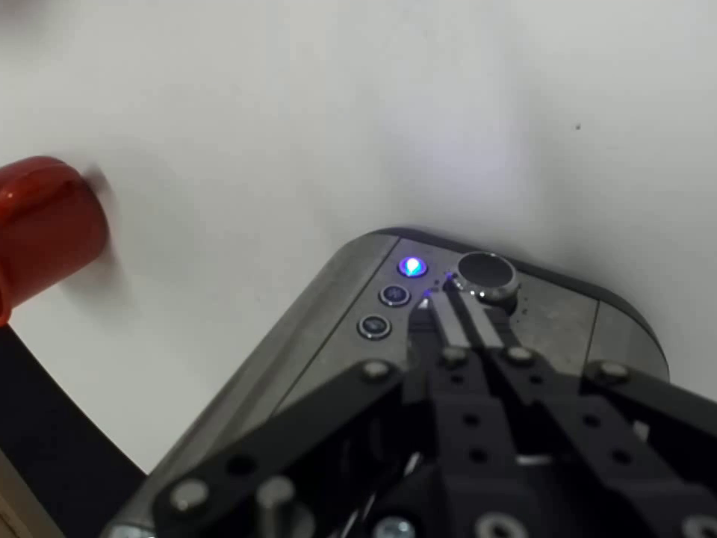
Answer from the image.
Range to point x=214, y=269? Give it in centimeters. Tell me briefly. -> The distance between the lens and point x=214, y=269 is 34.6 cm.
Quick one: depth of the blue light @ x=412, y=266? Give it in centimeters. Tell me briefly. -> The depth of the blue light @ x=412, y=266 is 22.4 cm.
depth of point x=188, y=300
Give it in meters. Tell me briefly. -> Point x=188, y=300 is at a depth of 0.376 m.
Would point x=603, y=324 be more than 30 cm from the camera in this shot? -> no
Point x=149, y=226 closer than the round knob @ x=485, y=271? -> no
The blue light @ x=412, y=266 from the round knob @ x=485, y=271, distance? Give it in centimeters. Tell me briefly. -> The distance of the blue light @ x=412, y=266 from the round knob @ x=485, y=271 is about 3.3 cm.
